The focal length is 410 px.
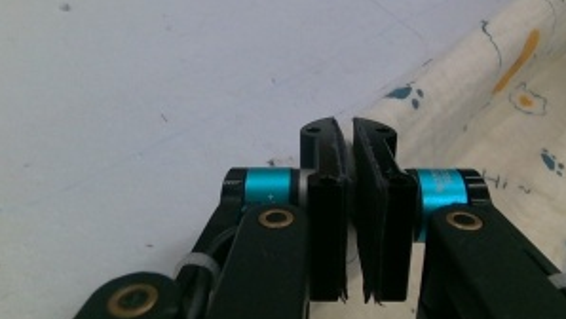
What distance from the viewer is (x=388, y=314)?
0.164 meters

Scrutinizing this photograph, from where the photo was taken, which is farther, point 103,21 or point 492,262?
point 103,21

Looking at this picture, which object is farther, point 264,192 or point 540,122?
point 540,122

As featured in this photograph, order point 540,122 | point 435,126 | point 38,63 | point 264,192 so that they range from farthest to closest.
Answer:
point 540,122 > point 38,63 > point 435,126 > point 264,192

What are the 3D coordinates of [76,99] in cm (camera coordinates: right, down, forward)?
(-9.8, -2.9, 19.9)

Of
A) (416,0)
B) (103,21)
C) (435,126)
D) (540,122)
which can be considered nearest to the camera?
(435,126)

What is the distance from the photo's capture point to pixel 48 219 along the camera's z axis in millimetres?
162

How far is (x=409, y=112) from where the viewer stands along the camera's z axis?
15.6 cm

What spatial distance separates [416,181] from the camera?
7.9 cm

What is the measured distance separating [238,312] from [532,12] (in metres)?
0.235

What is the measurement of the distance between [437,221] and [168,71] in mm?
186

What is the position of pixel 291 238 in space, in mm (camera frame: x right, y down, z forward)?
(1, 12, 66)

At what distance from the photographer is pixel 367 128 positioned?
0.101 m

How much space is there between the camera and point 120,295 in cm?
5.8

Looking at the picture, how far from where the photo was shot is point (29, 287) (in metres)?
0.147

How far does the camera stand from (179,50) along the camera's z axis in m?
0.234

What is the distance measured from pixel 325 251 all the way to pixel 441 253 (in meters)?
0.023

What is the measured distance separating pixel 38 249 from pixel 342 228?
126mm

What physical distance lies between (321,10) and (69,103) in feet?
0.579

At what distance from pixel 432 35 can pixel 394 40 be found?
0.037 metres

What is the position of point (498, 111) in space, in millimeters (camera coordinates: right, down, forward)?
(136, -30, 251)

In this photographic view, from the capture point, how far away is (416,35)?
0.293m

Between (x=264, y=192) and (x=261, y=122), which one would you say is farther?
(x=261, y=122)
